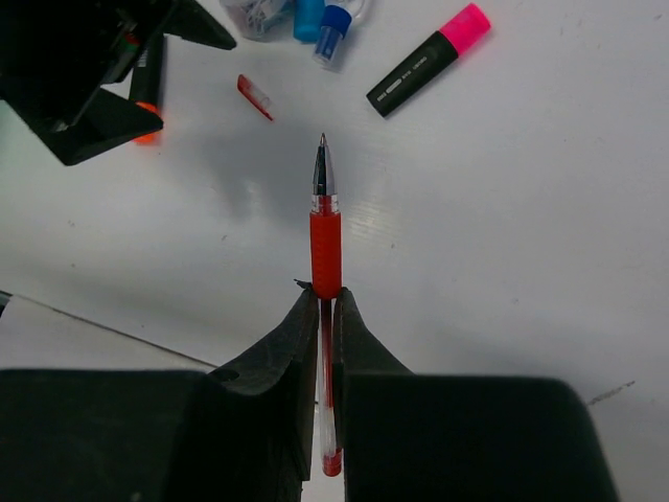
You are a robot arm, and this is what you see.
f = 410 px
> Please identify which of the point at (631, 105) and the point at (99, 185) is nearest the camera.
the point at (631, 105)
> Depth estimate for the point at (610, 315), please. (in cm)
28.8 cm
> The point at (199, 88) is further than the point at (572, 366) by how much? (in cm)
8.0 cm
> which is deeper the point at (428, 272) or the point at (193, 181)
the point at (193, 181)
